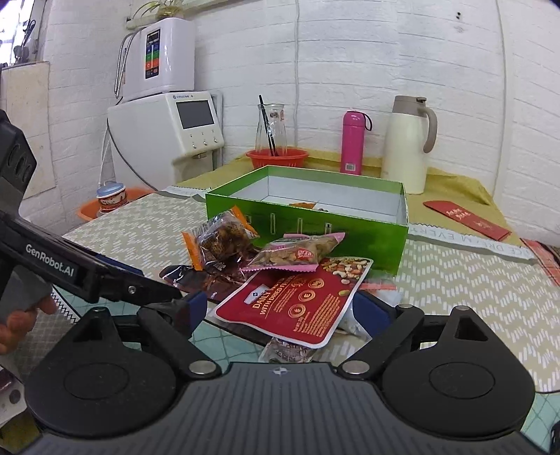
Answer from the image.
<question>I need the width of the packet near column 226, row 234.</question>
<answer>My estimate is 4.9 centimeters.</answer>
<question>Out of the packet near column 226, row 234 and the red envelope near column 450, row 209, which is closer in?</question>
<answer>Going with the packet.</answer>
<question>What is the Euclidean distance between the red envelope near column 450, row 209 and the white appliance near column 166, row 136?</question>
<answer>That's roughly 83.1 centimeters.</answer>
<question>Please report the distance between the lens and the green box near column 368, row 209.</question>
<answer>Roughly 48.5 centimeters.</answer>
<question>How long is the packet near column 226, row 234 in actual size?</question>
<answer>Looks like 7.7 centimeters.</answer>
